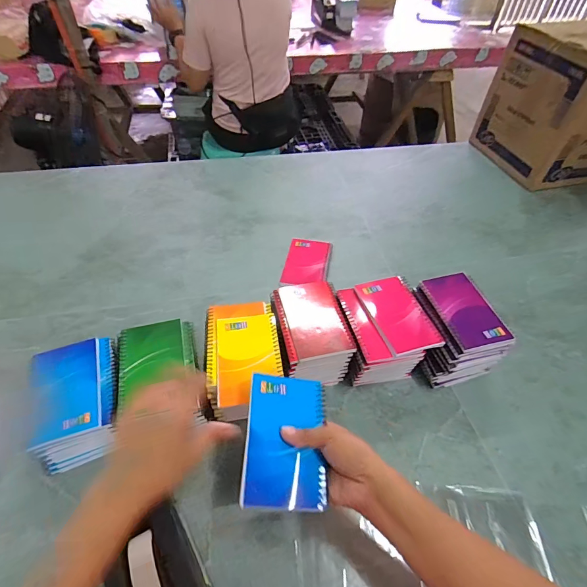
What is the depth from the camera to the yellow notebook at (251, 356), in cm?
48.1
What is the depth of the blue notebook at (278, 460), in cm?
38.7
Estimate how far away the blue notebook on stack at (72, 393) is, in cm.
45.9
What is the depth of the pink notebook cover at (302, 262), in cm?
73.2
